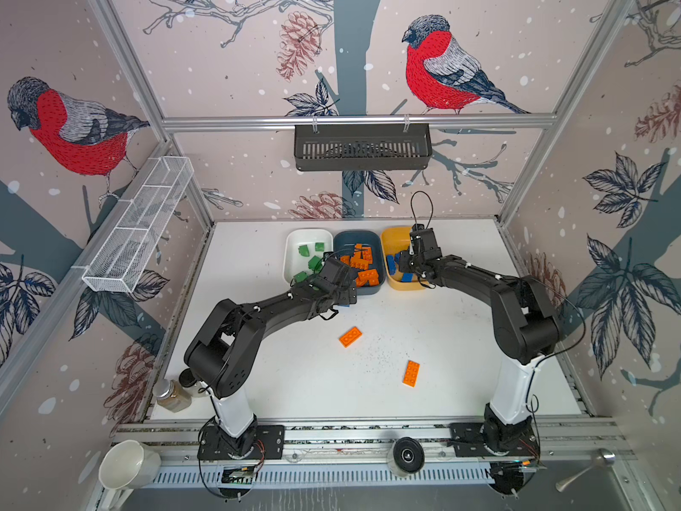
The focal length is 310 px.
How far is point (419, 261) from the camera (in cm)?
83.3
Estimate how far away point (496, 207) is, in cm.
122.7
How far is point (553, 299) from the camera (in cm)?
98.9
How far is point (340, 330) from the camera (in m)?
0.925
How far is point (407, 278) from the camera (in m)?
1.026
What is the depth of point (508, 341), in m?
0.536
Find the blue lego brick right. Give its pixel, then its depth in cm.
(392, 273), 105.4 cm
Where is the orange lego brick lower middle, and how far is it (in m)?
(371, 275), 1.041 m
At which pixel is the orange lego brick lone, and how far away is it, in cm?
(412, 368), 85.6 cm
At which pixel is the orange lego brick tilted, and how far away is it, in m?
(353, 334), 0.920 m
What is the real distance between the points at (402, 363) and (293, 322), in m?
0.403
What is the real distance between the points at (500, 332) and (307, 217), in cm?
87.7
